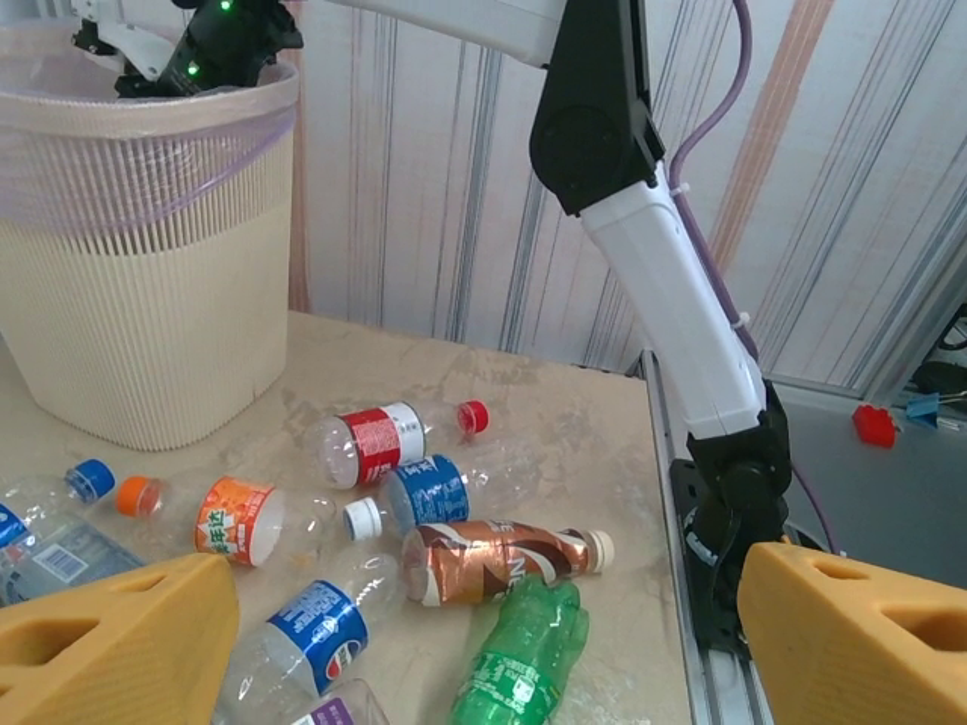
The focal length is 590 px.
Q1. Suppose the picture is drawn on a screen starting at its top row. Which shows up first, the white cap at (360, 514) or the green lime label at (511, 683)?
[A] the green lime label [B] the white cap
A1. [B] the white cap

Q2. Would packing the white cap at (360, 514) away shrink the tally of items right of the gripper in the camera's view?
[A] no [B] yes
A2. [A] no

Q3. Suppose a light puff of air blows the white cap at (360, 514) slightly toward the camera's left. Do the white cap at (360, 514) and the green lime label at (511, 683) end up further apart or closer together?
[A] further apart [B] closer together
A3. [A] further apart

